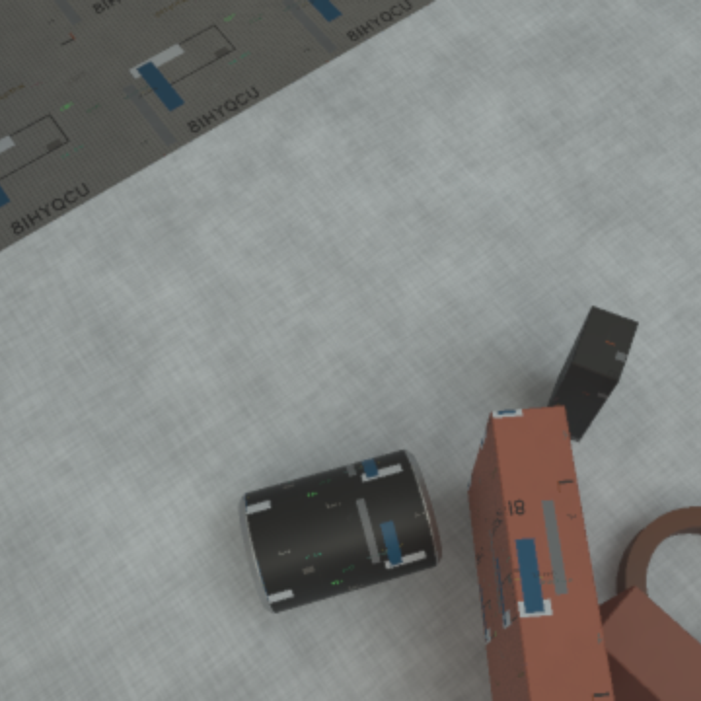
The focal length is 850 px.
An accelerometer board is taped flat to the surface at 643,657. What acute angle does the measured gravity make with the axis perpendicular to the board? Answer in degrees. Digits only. 0
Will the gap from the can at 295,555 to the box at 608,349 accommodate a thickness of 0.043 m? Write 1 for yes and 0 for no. 1
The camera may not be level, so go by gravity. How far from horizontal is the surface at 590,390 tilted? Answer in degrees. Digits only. 90
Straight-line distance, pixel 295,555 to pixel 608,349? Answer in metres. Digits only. 0.213
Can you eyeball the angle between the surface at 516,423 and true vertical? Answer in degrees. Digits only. 90
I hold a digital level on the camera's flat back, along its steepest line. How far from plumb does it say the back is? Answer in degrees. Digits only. 66
